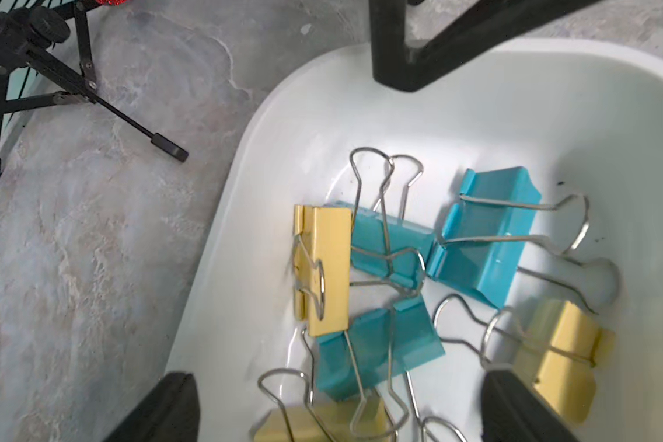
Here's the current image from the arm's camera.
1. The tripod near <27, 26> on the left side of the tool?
Yep.
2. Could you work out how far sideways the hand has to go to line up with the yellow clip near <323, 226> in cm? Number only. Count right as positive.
-0.6
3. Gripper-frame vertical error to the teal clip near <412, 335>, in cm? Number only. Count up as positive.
-4.2
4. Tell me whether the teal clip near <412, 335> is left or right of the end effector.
right
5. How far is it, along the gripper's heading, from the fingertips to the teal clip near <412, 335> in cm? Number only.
5.2
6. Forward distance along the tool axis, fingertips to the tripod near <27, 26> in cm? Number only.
19.5
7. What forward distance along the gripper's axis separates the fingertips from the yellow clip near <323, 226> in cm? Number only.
8.4
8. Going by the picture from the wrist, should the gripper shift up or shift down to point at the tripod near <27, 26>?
up
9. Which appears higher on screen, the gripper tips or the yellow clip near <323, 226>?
The yellow clip near <323, 226>.
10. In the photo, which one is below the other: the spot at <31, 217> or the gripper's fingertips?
The gripper's fingertips.
